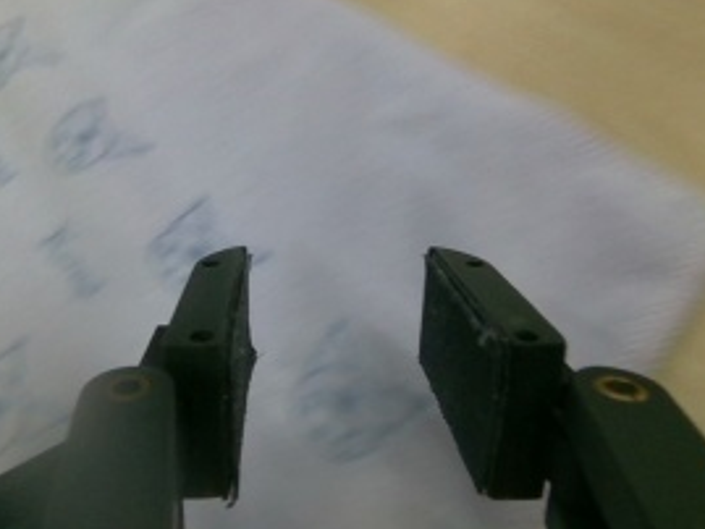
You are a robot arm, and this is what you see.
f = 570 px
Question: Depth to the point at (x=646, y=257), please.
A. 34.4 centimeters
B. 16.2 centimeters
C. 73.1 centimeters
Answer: B

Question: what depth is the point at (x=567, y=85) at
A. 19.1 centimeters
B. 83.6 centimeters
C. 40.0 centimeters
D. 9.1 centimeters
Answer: A

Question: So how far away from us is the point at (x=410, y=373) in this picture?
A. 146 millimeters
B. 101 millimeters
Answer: A

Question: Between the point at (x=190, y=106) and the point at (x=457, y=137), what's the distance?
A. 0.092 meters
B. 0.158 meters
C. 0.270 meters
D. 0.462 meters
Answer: A

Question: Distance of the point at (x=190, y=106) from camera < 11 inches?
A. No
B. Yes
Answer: B

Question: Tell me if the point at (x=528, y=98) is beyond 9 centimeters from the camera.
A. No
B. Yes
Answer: B

